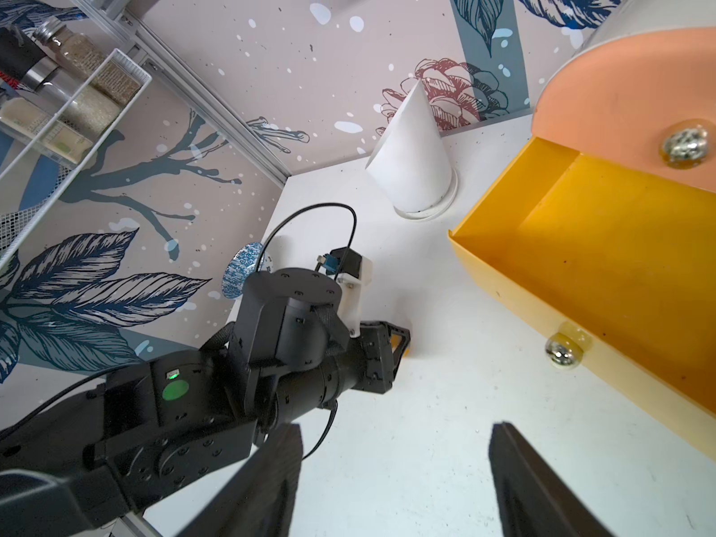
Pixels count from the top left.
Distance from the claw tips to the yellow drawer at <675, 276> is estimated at 25 cm.
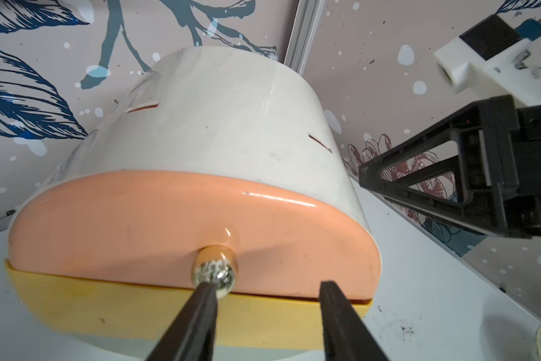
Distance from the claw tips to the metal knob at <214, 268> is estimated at 2 cm.
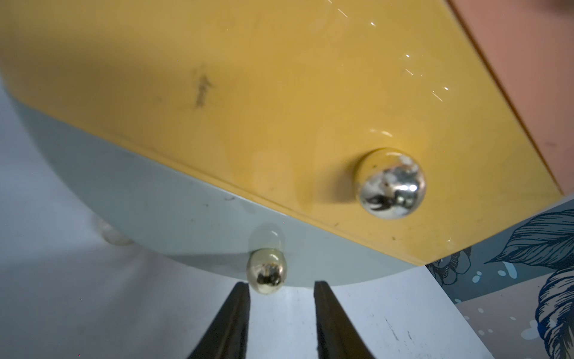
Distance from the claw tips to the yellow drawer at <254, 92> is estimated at 8 cm.
